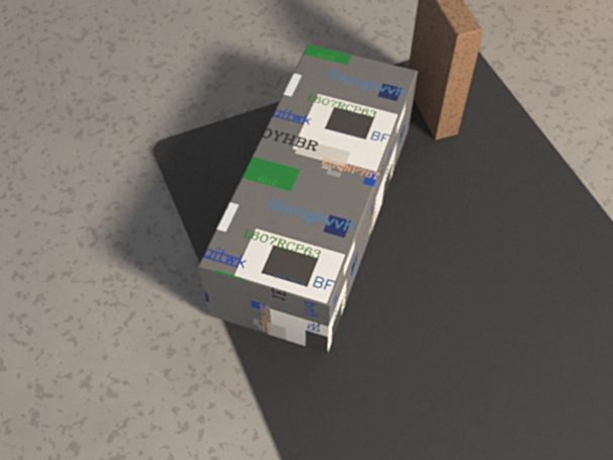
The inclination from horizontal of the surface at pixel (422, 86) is 90°.
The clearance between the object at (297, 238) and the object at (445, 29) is 15 mm.
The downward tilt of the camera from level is 57°.
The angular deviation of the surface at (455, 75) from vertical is 0°.
